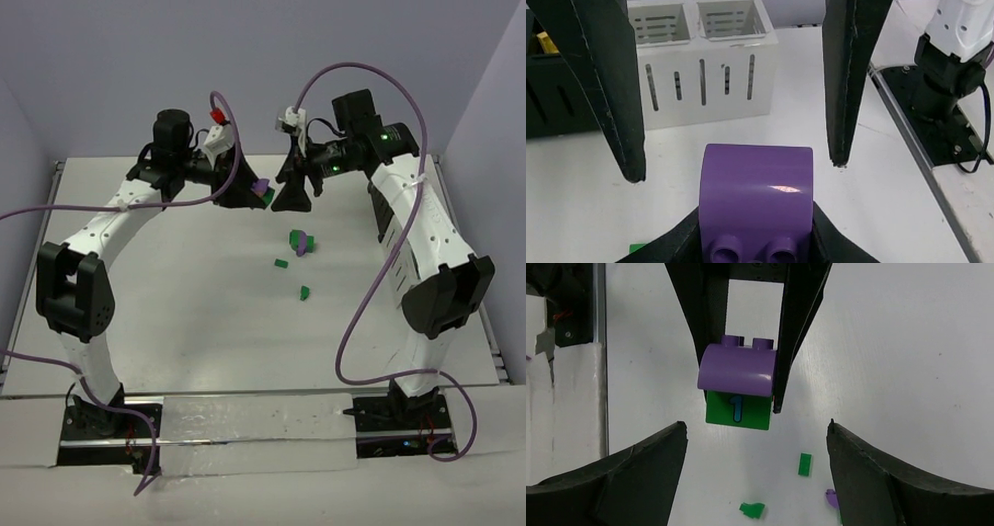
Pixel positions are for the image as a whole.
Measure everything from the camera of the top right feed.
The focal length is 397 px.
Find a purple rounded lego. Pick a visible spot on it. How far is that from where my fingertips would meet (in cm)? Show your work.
Where the fingertips would meet: at (759, 208), depth ≈ 14.9 cm
Purple rounded lego: at (756, 219), depth ≈ 11.1 cm
Forward = object depth − fingertip depth = 11.1 − 14.9 = -3.8 cm
Right of the fingertips ≈ 0.1 cm
Down from the fingertips ≈ -0.1 cm
Total distance = √(forward² + right² + down²) = √((-3.8)² + 0.1² + (-0.1)²) = 3.8 cm
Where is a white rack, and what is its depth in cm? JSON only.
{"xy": [701, 58], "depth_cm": 46.4}
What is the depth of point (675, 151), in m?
0.523
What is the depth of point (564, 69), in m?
0.423
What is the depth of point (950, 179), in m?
0.536
